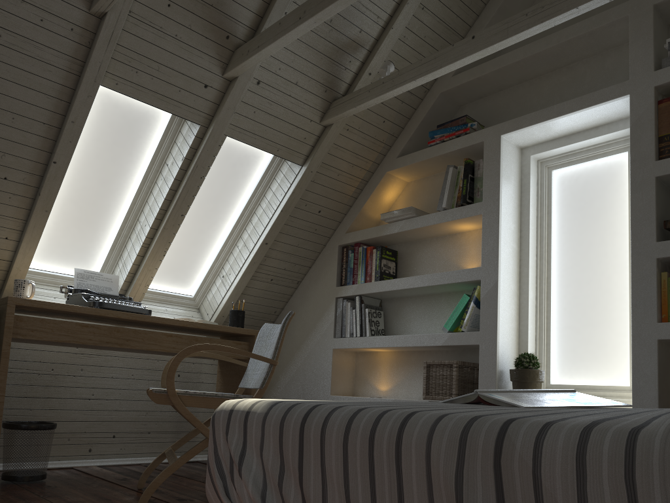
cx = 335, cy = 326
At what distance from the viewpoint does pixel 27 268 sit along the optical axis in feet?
9.22

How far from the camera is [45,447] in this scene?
261 cm

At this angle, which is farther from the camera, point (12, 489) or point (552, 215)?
point (552, 215)

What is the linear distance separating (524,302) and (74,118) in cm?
223

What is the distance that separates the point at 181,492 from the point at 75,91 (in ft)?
5.76

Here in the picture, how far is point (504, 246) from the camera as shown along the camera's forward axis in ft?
9.24

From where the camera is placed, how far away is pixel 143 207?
311 centimetres

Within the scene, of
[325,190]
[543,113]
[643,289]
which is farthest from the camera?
[325,190]

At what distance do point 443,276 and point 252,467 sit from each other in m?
2.26

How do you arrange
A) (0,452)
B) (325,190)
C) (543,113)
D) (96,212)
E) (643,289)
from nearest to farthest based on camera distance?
(643,289) < (543,113) < (0,452) < (96,212) < (325,190)

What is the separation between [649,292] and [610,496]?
2.03 m

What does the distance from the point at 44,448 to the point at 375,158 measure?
232 centimetres

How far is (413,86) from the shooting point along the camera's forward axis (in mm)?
2627

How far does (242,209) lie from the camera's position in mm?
3460

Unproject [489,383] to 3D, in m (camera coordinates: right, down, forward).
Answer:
(0.73, 0.27, 2.73)

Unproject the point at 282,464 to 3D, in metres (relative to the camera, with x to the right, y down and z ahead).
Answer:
(-0.08, 0.21, 0.86)

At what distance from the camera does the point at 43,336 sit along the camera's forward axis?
2575 mm

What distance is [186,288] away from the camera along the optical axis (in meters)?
3.76

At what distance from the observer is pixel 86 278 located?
302 centimetres

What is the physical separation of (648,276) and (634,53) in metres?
0.96

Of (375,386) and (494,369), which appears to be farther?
(375,386)

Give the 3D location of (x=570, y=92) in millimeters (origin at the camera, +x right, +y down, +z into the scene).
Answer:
(1157, -1145, 2822)

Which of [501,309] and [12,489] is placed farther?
[501,309]
